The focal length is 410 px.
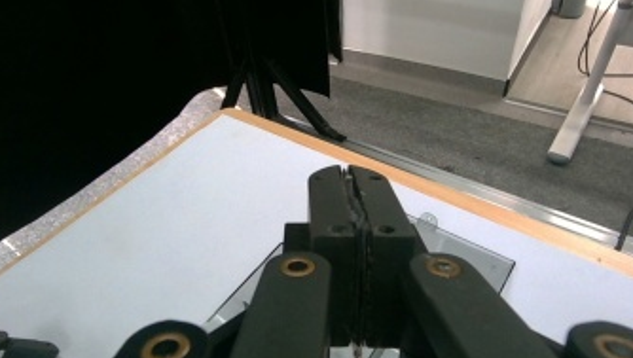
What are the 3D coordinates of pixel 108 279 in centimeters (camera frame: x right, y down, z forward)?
(-22.1, 10.7, 43.4)

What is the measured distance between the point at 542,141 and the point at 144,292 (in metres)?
1.450

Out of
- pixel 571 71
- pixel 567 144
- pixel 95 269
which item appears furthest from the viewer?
pixel 571 71

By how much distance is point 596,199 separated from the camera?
125.5 centimetres

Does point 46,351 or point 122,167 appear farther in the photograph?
point 122,167

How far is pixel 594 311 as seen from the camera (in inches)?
14.01

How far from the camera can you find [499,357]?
0.052 meters

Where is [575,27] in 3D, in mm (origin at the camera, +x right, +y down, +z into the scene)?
(1250, -733, 1992)

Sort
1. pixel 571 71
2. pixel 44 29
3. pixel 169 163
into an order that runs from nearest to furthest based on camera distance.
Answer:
pixel 169 163 < pixel 44 29 < pixel 571 71

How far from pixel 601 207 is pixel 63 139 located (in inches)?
64.01

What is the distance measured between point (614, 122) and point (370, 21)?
1.024 metres

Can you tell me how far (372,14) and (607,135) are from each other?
40.05 inches

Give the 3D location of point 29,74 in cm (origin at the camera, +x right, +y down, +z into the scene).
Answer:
(-76.7, -27.9, 108.0)

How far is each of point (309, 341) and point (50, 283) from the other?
489 mm

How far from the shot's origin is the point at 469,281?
0.067m

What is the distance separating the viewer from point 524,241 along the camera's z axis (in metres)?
0.414

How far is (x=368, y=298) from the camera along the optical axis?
3.22 inches

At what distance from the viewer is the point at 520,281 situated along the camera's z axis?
382mm

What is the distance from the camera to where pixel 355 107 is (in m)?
1.734

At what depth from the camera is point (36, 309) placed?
16.37 inches

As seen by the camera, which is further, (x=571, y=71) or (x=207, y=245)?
(x=571, y=71)

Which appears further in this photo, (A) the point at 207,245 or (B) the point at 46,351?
(A) the point at 207,245

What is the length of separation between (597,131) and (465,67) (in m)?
0.532
